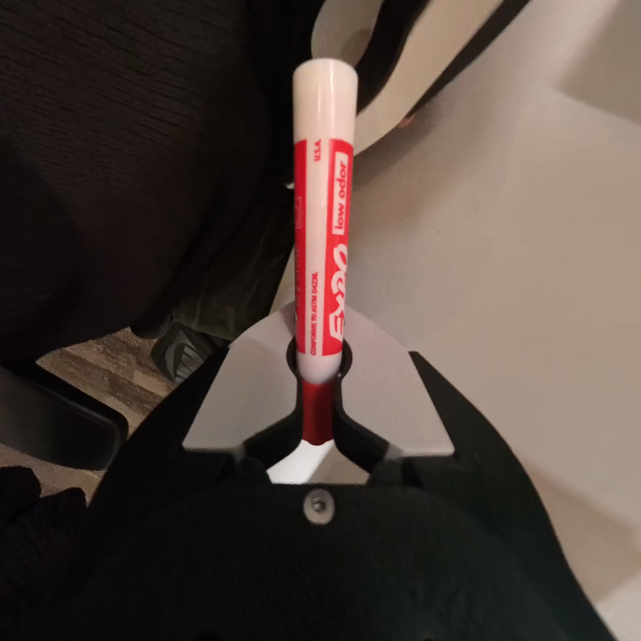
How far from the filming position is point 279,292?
20.8 cm

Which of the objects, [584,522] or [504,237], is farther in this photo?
[584,522]

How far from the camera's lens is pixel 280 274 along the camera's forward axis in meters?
0.259

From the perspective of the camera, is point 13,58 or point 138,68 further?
point 138,68

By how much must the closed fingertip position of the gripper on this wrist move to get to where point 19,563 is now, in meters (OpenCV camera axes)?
(-0.164, 0.139, 0.001)

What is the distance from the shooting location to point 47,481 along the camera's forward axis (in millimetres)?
1541

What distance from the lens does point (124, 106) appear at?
0.141m

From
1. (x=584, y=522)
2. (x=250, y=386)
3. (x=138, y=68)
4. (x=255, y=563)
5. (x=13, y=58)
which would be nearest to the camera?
(x=255, y=563)

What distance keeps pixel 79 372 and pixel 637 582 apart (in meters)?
1.729

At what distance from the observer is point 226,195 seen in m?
0.202

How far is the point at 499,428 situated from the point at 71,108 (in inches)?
13.14

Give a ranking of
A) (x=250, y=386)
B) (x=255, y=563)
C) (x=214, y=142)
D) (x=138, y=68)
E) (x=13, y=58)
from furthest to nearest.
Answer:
(x=214, y=142) → (x=138, y=68) → (x=13, y=58) → (x=250, y=386) → (x=255, y=563)

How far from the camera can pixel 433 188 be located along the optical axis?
0.169 m

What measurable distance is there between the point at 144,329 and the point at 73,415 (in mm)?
102

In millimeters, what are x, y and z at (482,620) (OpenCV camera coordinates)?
(23, 43, 39)

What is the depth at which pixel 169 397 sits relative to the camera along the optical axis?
7.6 centimetres

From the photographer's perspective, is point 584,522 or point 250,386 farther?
point 584,522

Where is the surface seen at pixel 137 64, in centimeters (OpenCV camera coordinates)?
(-9.3, -13.0, 13.6)

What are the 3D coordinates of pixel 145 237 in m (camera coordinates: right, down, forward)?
(-0.118, -0.056, 0.182)

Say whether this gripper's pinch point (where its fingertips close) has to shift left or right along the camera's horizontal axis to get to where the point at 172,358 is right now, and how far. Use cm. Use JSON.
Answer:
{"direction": "left", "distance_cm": 52.7}

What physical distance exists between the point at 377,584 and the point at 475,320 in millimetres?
184

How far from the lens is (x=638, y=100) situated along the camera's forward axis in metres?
0.140

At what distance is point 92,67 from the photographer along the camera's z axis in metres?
0.128

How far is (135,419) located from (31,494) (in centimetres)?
135.9

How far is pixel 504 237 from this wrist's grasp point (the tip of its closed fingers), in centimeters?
12.8

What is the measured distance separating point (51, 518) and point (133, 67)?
26.5cm

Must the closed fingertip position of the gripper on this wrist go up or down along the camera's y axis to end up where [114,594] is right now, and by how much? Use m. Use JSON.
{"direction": "down", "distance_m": 0.048}
